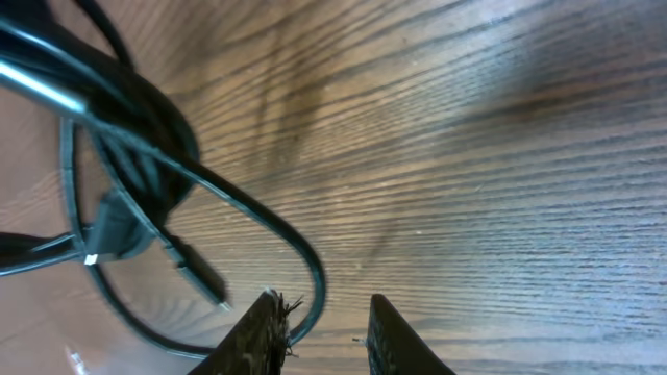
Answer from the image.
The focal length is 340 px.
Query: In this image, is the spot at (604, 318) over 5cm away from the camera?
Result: Yep
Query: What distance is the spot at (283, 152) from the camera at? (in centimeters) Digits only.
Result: 17.9
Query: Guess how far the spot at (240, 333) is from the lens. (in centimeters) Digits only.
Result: 6.8
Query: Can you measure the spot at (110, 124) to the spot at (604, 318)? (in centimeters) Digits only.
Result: 17.2
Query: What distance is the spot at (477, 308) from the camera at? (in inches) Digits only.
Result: 5.9
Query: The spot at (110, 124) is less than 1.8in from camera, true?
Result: Nope
